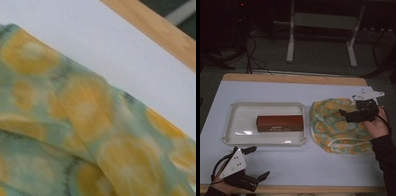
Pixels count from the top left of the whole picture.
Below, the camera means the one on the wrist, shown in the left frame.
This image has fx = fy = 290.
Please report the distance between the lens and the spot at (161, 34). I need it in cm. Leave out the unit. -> 41.9
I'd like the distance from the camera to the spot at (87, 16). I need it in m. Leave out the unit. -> 0.364
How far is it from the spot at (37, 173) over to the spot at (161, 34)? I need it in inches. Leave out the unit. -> 11.0
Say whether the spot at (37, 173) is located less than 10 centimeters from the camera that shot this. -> No
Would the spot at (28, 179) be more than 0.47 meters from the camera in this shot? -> No
